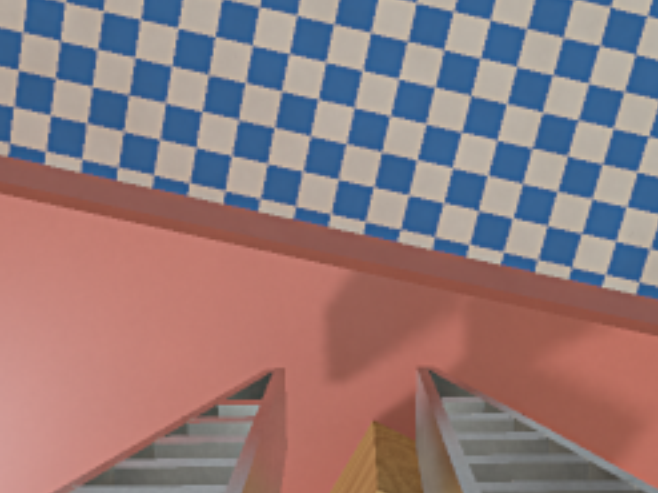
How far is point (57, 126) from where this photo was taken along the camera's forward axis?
772 millimetres

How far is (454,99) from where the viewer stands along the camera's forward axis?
747 millimetres

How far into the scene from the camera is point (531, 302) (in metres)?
0.14

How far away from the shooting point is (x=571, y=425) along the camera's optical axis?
0.466 ft

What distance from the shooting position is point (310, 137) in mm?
763

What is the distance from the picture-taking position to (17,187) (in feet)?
0.45

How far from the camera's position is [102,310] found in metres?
0.14

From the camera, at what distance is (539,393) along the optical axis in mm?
141

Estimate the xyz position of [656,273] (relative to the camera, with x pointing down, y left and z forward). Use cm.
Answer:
(3.2, -40.1, 78.6)

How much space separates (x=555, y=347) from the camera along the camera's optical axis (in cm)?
13.8
